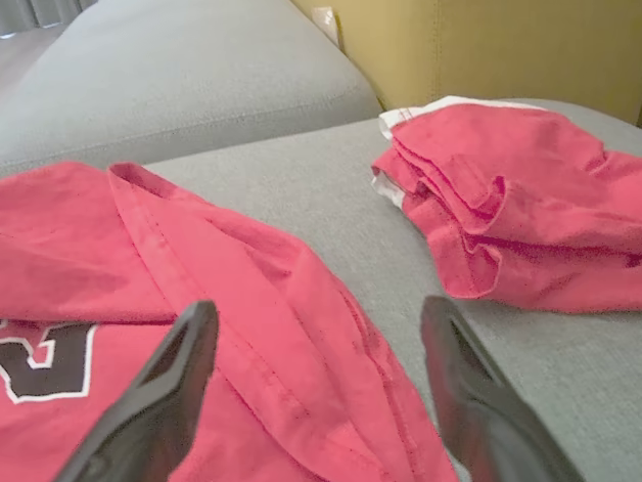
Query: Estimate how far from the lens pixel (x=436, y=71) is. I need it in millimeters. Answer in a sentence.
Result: The estimated depth of pixel (x=436, y=71) from the camera is 594 millimeters.
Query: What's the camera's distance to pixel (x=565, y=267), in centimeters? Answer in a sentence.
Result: The z-distance from the camera to pixel (x=565, y=267) is 23.7 centimeters.
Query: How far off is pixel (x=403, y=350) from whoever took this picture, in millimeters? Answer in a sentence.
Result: Seen from the camera, pixel (x=403, y=350) lies at a depth of 228 millimeters.
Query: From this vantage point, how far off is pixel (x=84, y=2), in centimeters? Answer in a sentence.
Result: The range from the camera to pixel (x=84, y=2) is 332.8 centimeters.
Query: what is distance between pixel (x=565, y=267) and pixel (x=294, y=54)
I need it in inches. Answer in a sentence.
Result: The distance separating pixel (x=565, y=267) and pixel (x=294, y=54) is roughly 23.6 inches.
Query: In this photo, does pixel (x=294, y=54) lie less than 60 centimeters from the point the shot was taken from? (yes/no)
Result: no
